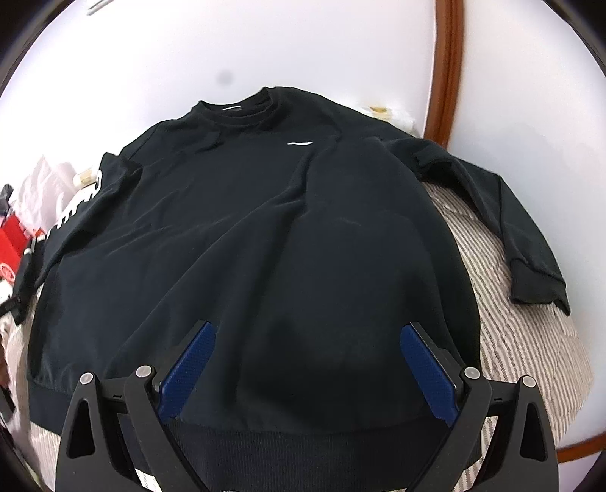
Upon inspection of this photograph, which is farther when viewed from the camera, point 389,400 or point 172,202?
point 172,202

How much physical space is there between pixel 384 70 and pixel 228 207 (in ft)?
1.586

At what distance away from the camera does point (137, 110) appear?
13.58 inches

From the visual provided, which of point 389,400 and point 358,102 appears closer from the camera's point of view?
point 389,400

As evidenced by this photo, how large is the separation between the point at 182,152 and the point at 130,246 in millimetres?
242

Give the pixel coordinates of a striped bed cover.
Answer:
(523, 340)

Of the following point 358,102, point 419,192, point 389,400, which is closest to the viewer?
point 389,400

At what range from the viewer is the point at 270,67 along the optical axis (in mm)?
363

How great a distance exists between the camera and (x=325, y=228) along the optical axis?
208mm

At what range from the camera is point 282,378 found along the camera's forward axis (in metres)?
0.127

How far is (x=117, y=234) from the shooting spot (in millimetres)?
231

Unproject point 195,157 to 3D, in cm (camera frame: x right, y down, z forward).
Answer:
(-19.7, -17.1, 35.5)

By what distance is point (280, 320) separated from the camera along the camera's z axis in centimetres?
15.2

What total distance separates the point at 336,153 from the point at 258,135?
0.159m

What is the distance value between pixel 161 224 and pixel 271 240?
15.0cm

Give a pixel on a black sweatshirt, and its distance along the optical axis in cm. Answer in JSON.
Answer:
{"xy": [242, 234], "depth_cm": 19.5}

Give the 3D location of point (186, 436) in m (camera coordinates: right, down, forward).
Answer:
(-0.076, 0.117, 0.100)

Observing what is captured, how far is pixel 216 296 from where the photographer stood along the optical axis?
0.517 feet

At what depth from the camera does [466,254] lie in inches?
8.34
